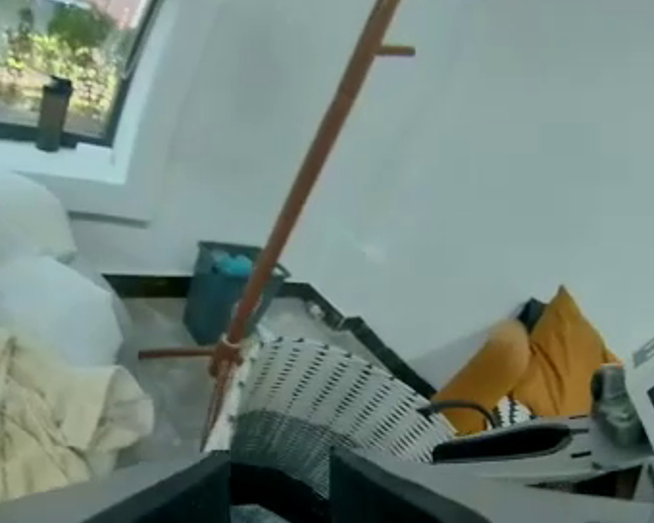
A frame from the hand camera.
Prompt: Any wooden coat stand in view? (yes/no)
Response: yes

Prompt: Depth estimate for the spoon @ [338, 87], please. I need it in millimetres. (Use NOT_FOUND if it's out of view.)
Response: NOT_FOUND

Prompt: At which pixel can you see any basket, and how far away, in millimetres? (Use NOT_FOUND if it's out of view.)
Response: [320, 379], 410 millimeters

